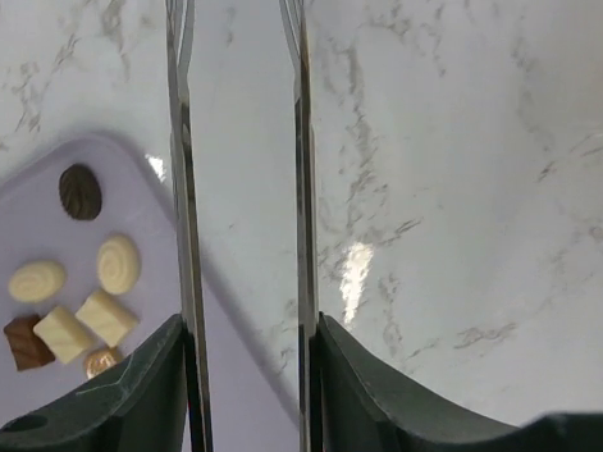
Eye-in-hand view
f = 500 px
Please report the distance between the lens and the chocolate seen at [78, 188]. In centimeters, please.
It's about 31.2 centimeters away.
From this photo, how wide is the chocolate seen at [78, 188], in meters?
I'd put it at 0.026 meters.
